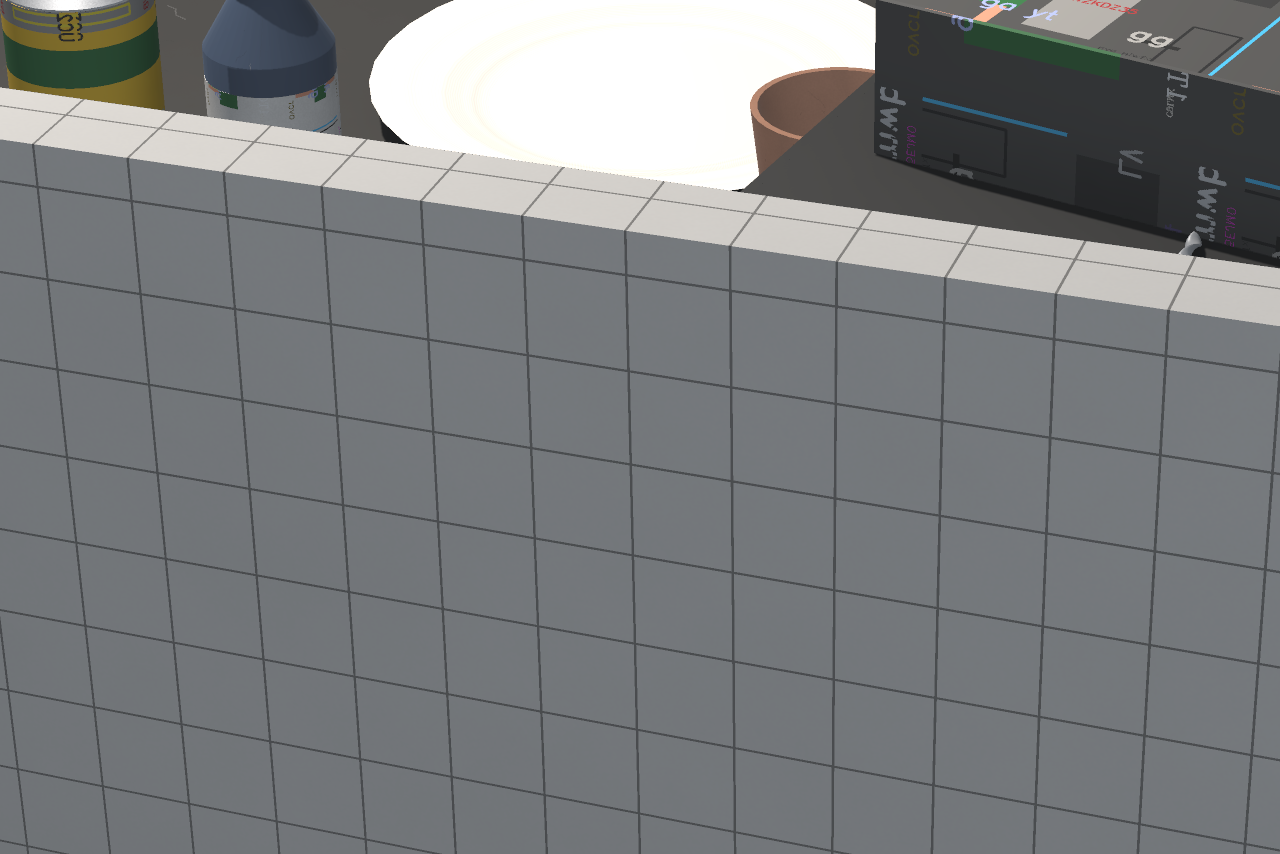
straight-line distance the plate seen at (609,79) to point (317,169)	3.7 ft
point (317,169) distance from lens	2.2 ft
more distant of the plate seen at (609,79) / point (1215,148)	the plate seen at (609,79)
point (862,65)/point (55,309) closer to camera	point (55,309)
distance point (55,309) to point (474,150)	3.4 ft
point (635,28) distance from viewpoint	6.1 ft
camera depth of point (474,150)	5.7 ft
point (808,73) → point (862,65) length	0.7 ft
